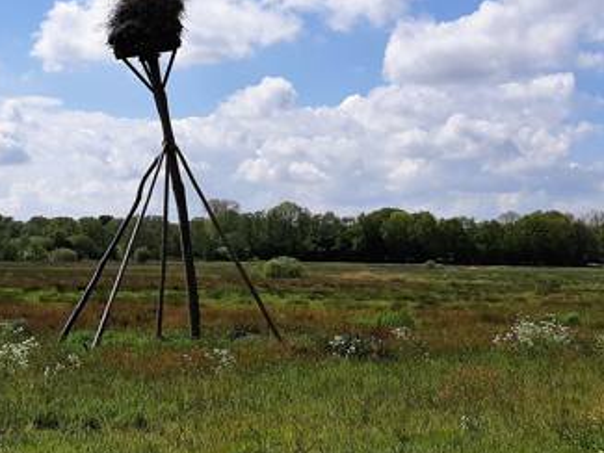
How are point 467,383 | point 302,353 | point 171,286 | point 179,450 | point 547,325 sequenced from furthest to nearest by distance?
point 171,286, point 547,325, point 302,353, point 467,383, point 179,450

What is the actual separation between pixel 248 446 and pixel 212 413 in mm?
2355

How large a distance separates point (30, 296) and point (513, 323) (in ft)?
77.7

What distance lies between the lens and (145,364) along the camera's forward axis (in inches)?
688

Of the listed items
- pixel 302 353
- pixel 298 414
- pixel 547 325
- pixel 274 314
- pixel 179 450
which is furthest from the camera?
pixel 274 314

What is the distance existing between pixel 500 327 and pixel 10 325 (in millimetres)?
13712

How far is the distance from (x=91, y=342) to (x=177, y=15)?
8072mm

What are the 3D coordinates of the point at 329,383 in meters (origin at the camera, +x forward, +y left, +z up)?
(16.07, -0.44, -2.71)

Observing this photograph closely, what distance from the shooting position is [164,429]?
1201cm

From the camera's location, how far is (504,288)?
205 ft

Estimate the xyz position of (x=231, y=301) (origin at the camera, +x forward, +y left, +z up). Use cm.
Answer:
(3950, 312, -325)

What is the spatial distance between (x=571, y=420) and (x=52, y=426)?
7013 mm

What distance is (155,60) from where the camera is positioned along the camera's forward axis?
2205 centimetres

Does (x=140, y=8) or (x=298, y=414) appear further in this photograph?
(x=140, y=8)

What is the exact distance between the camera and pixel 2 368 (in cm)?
1675

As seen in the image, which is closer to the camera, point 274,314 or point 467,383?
point 467,383

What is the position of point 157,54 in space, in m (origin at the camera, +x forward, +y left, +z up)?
(21.95, 3.57, 4.22)

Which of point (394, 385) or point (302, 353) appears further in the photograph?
point (302, 353)

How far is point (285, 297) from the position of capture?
44507 mm

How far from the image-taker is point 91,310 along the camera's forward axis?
30.7 m

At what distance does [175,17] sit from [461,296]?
32922 mm

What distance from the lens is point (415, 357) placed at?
1980cm

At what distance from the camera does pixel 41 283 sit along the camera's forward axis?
5416 centimetres
